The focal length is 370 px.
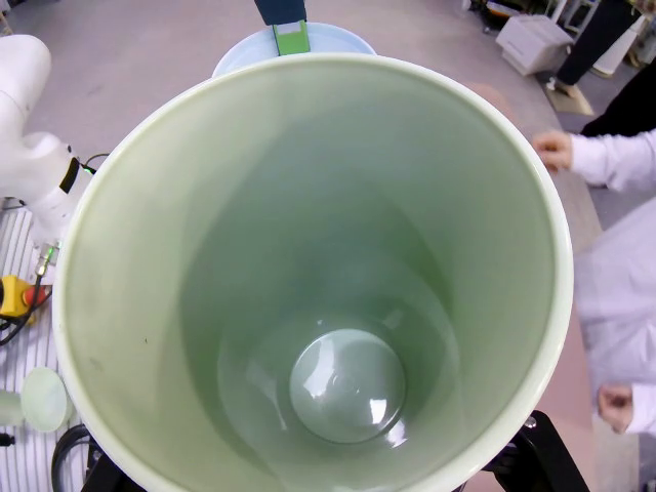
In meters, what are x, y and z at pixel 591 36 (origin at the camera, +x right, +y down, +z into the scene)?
(1.349, -1.137, 1.358)

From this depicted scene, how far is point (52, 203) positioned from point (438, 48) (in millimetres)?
2205

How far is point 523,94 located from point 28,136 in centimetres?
229.6

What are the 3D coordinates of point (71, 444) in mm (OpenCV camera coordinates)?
(-445, 322, 460)

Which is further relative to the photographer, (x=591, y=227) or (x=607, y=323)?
(x=591, y=227)

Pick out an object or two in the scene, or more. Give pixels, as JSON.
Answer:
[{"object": "tumbler", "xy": [309, 278]}]

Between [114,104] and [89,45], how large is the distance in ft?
2.855

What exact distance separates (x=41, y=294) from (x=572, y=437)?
88.0cm

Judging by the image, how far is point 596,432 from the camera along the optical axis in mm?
1143

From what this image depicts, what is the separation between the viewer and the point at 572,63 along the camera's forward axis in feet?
5.359

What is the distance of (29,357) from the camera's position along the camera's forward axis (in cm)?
51.7

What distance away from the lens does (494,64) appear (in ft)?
6.454

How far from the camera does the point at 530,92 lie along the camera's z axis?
188.9 centimetres

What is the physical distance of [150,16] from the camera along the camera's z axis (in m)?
2.045

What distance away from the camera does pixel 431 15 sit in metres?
2.137

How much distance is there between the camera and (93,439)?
465mm

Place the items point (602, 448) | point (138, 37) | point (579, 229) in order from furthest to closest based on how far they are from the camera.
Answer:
point (138, 37), point (579, 229), point (602, 448)

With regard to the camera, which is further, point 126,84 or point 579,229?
point 126,84
